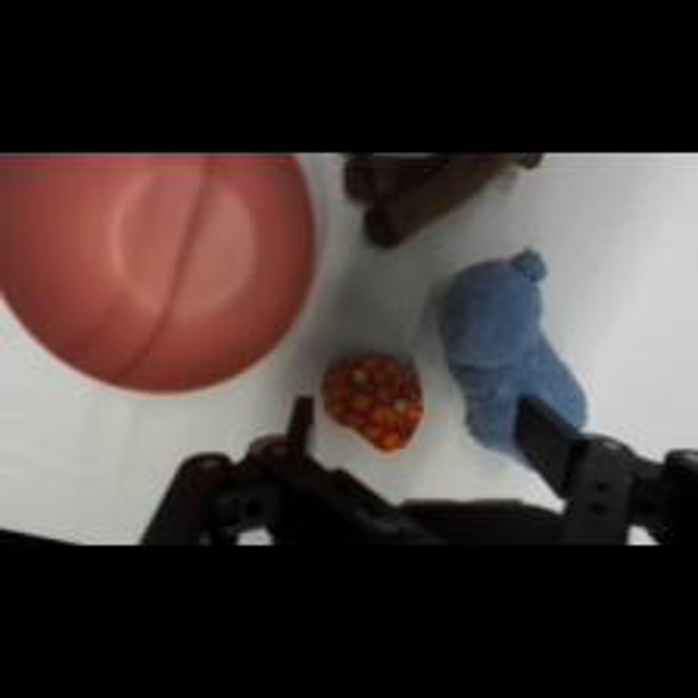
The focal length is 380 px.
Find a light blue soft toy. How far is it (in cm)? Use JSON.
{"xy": [506, 356], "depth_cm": 22.9}
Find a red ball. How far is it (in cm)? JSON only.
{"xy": [372, 400], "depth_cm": 24.2}
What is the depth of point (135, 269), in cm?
25.9
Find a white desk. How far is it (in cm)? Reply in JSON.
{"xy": [655, 266], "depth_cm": 29.6}
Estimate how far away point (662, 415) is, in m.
0.326
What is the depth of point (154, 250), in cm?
25.8
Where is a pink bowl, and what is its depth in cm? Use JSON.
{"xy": [148, 266], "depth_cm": 26.0}
